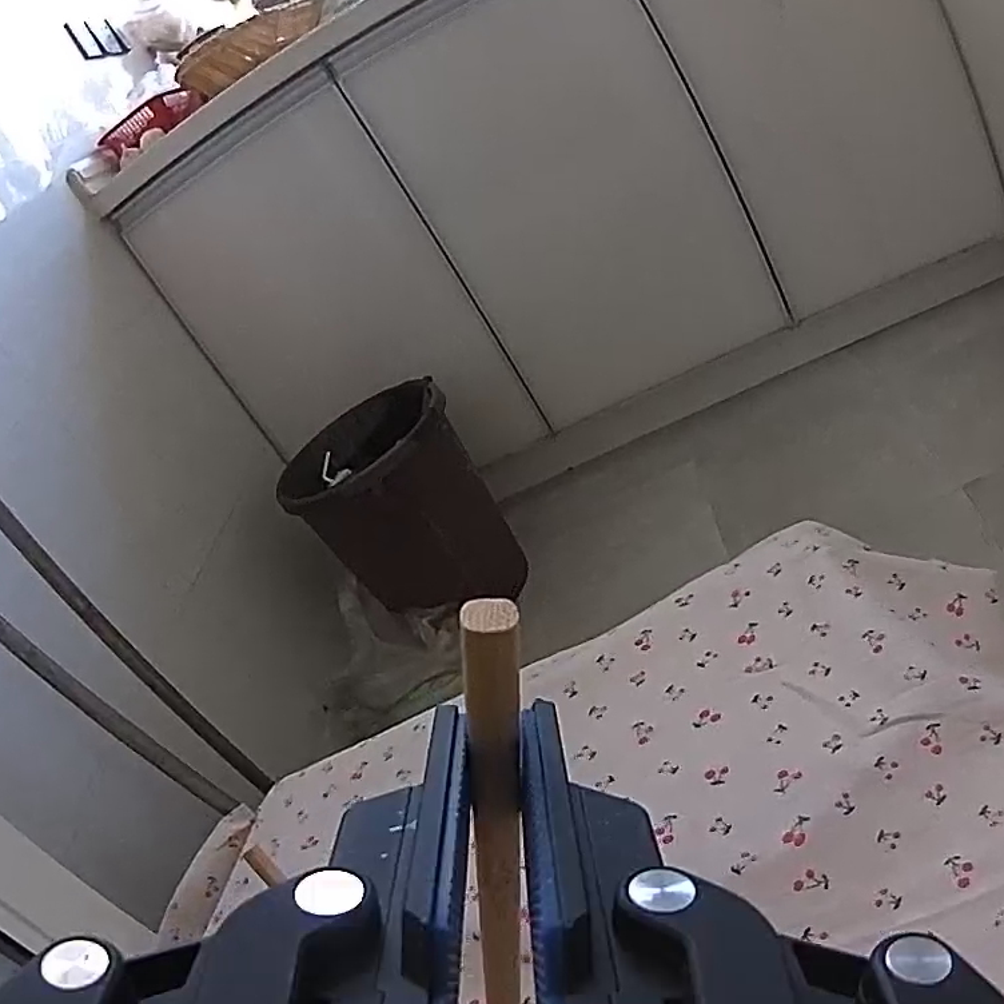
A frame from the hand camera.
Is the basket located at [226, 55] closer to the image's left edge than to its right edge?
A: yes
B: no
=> A
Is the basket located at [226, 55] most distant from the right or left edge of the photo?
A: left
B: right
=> B
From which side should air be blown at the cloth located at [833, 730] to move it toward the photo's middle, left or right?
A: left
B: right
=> B
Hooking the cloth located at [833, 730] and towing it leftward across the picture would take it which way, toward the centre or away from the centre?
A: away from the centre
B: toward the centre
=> B
